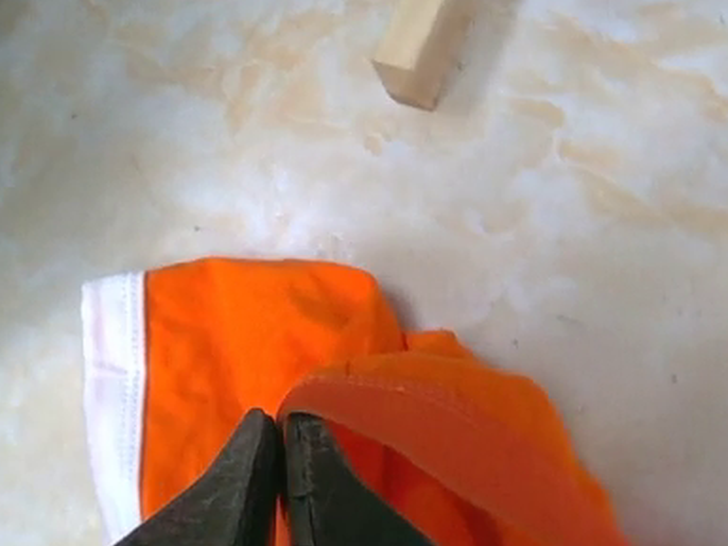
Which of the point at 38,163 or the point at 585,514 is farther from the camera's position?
the point at 38,163

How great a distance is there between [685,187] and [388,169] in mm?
75

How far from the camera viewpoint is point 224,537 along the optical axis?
0.085m

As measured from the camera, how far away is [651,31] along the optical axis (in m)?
0.217

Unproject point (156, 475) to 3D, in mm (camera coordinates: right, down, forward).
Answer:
(-53, 51, 202)

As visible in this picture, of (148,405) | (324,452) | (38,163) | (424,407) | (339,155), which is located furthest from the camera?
(38,163)

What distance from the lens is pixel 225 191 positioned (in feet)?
0.781

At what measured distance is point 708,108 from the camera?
20.8cm

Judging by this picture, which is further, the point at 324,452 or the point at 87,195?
the point at 87,195

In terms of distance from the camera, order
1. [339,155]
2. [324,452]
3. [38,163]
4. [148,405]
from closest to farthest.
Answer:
[324,452] < [148,405] < [339,155] < [38,163]

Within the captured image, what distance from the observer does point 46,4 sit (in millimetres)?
277

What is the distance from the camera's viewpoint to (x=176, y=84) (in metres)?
0.253

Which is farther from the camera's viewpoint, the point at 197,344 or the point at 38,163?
the point at 38,163

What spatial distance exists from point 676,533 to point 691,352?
0.041 meters

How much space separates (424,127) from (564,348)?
0.071m

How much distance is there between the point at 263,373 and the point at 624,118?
0.367ft

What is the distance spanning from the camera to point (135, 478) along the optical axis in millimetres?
202

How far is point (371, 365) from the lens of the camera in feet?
0.636

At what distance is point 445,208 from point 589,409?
63 millimetres

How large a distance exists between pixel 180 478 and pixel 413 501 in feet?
0.196

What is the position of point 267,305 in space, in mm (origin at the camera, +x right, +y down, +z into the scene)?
(-25, 8, 210)

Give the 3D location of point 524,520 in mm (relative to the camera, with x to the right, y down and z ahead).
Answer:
(34, 53, 174)

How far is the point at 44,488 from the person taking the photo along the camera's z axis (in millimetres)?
228
